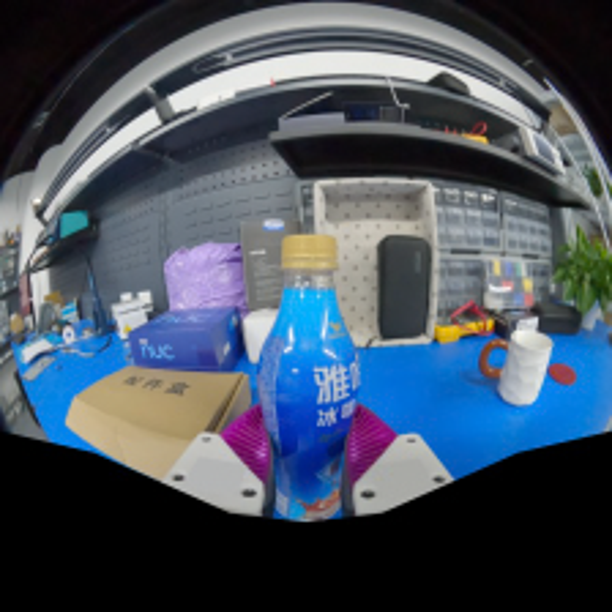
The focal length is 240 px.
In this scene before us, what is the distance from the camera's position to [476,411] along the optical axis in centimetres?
24.1

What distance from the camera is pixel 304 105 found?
0.40 metres

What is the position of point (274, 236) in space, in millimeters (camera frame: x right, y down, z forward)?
(-71, -148, 499)

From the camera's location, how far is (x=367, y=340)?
516 mm

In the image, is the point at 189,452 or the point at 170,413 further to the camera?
the point at 170,413

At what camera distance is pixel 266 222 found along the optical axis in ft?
1.60

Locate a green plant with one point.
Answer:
(583, 274)

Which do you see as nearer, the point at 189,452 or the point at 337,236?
the point at 189,452

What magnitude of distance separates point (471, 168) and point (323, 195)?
1.473 feet

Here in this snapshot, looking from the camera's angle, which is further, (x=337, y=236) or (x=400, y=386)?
(x=337, y=236)

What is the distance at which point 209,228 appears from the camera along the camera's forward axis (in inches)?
29.46

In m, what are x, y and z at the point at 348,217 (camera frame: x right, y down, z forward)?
(0.092, -0.198, 0.511)

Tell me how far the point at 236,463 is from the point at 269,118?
0.85 metres

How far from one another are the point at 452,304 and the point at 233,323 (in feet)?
1.76

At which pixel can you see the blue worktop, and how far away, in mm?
[465,397], 277 mm

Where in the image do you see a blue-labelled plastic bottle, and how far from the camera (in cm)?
(315, 383), 9.2 cm

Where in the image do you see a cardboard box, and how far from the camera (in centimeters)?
(151, 411), 19.9 centimeters

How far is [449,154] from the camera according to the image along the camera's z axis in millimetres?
399

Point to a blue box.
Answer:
(187, 340)

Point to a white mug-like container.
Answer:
[523,362]

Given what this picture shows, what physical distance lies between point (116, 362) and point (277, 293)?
479 mm

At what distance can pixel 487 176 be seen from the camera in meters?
0.49

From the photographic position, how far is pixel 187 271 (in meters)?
0.52
